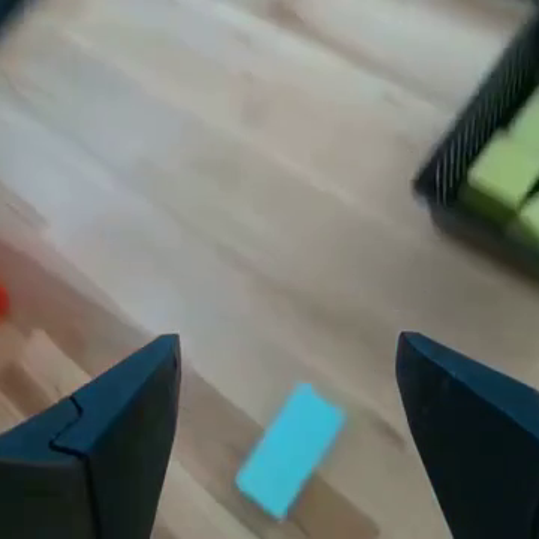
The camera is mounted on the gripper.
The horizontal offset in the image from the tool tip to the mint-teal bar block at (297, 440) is 1.4 cm right.
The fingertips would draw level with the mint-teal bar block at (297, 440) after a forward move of 10.6 cm.
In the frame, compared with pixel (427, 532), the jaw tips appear higher.
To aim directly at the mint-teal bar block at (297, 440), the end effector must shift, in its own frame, down.
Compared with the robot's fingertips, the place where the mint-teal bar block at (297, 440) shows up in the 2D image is lower.
